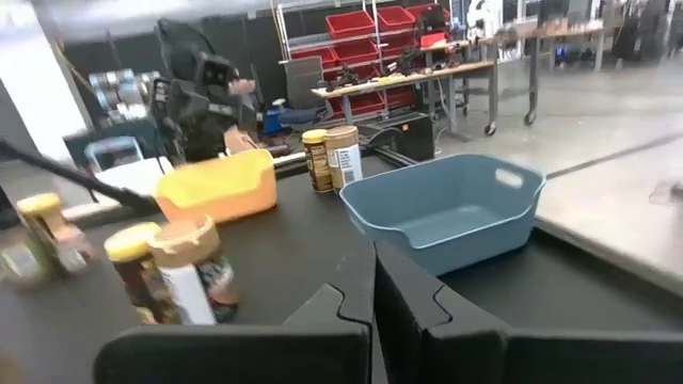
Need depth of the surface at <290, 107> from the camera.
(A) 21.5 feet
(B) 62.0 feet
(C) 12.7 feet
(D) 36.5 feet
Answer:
C
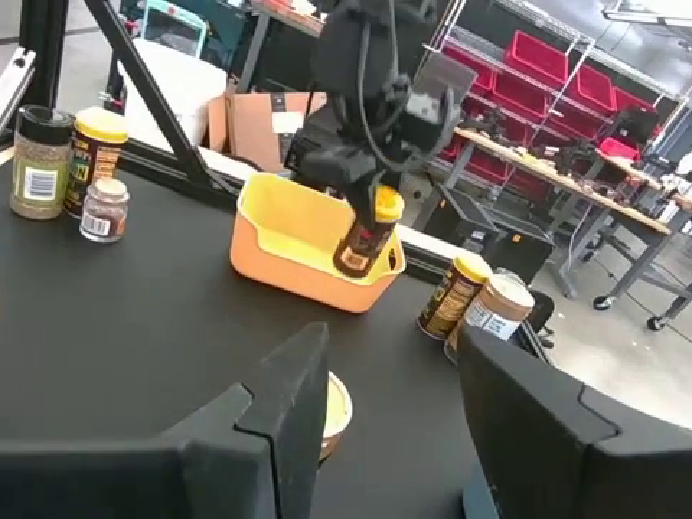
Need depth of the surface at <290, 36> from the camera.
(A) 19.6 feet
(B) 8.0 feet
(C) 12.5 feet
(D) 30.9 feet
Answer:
B
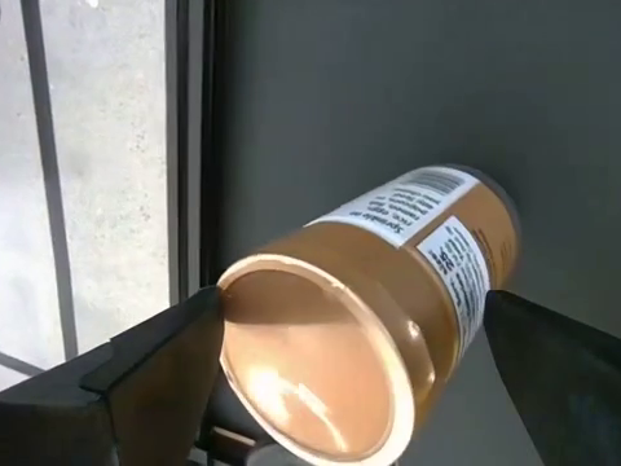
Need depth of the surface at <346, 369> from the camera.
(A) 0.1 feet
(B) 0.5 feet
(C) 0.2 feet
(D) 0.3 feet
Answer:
D
